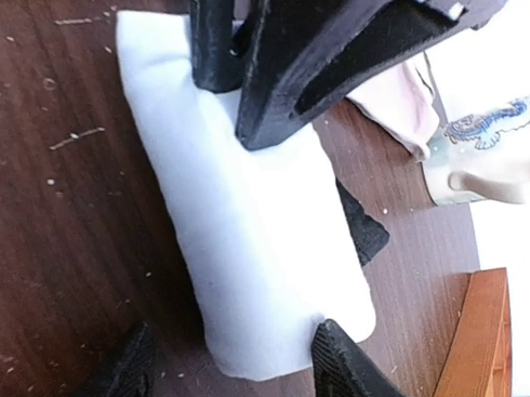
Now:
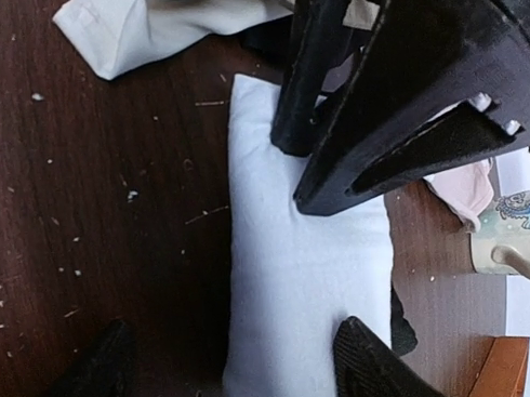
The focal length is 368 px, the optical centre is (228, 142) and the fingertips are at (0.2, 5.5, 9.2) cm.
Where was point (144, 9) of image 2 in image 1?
out of view
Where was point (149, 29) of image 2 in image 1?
out of view
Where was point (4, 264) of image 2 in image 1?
out of view
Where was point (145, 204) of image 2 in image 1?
[1, 129]
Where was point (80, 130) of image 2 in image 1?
out of view
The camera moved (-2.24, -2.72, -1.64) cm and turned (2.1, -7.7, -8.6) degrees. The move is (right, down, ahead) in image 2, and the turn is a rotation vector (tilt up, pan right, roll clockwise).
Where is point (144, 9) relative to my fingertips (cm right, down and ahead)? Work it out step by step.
Same point in image 1: out of view, so can't triangulate
Depth ≈ 9.7 cm
Right of the camera ≈ -2.4 cm
Down from the camera ≈ -3.7 cm
From the fingertips = (right, down, depth) - fingertips = (-2.4, -3.7, 9.7) - (0.2, 5.5, 9.2) = (-2.6, -9.2, 0.5) cm
Between the fingers? no
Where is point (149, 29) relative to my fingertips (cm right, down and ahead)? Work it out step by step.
Same point in image 1: out of view, so can't triangulate
Depth ≈ 11.0 cm
Right of the camera ≈ -2.5 cm
Down from the camera ≈ -3.5 cm
From the fingertips = (right, down, depth) - fingertips = (-2.5, -3.5, 11.0) - (0.2, 5.5, 9.2) = (-2.7, -9.0, 1.8) cm
Between the fingers? no
